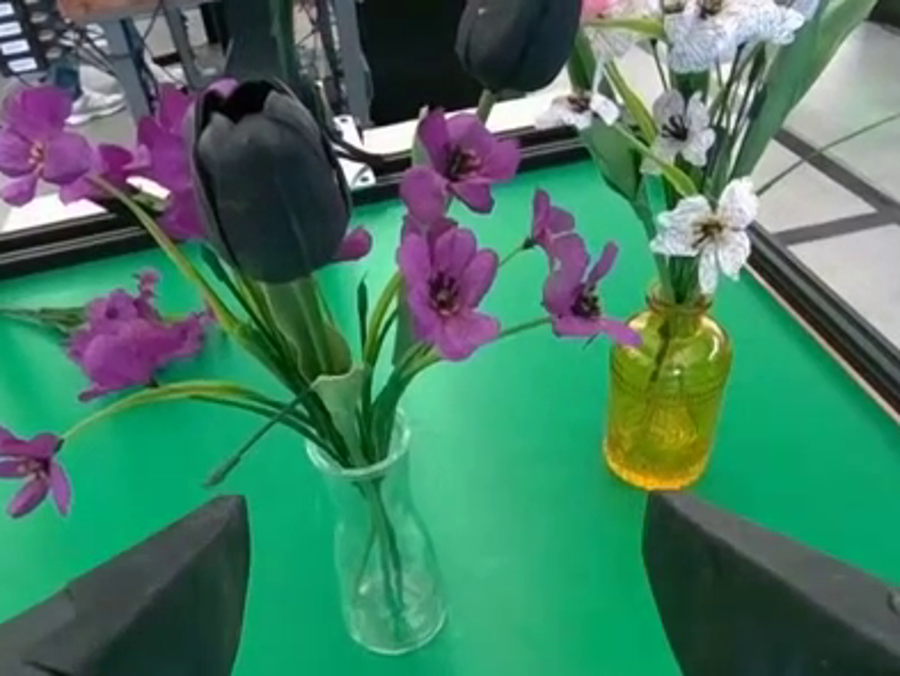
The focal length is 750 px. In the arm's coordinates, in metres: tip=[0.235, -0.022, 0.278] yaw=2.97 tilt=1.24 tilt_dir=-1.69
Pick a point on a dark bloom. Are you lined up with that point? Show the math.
Dark bloom: at (266, 186)
Spot straight below the gripper: below the picture
Error right in the picture ≈ -0.028 m
Error up in the picture ≈ 0.073 m
Picture right, in the arm's axes = (cos(yaw), sin(yaw)) = (cos(2.97), sin(2.97)) = (-0.985, 0.171)
Picture up, in the arm's axes = (-sin(yaw), cos(yaw)) = (-0.171, -0.985)
Move = error right * picture right + error up * picture up = -0.028 * (-0.985, 0.171) + 0.073 * (-0.171, -0.985) = (0.015, -0.077) m
New position = tip + move = (0.235, -0.022) + (0.015, -0.077) = (0.250, -0.099) m
Distance to move = sqrt(0.015^2 + (-0.077)^2) = 0.078 m
Lined up (within 0.02 m)? 0.078 >= 0.02, so no
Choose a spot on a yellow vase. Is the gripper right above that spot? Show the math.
Yellow vase: at (665, 411)
Spot straight below the gripper: below the picture
Error right in the picture ≈ 0.131 m
Error up in the picture ≈ 0.251 m
Picture right, in the arm's axes = (cos(yaw), sin(yaw)) = (cos(2.97), sin(2.97)) = (-0.985, 0.171)
Picture up, in the arm's axes = (-sin(yaw), cos(yaw)) = (-0.171, -0.985)
Move = error right * picture right + error up * picture up = 0.131 * (-0.985, 0.171) + 0.251 * (-0.171, -0.985) = (-0.172, -0.225) m
New position = tip + move = (0.235, -0.022) + (-0.172, -0.225) = (0.063, -0.247) m
Distance to move = sqrt((-0.172)^2 + (-0.225)^2) = 0.283 m
Lined up (within 0.02 m)? 0.283 >= 0.02, so no
